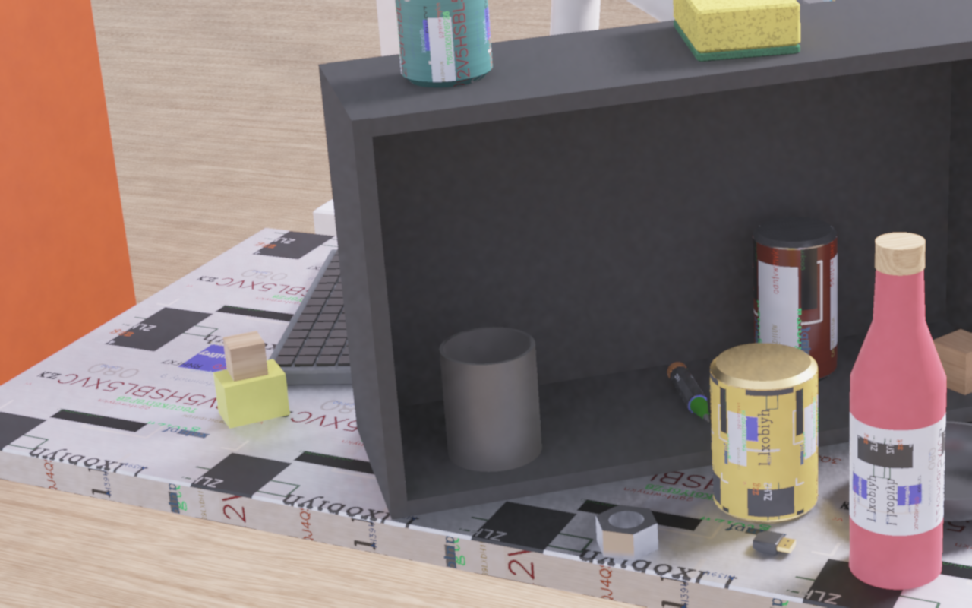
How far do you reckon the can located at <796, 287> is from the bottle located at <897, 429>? 29 centimeters
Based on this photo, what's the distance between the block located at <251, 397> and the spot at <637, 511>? 38 centimeters
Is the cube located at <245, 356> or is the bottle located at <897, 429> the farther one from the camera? the cube
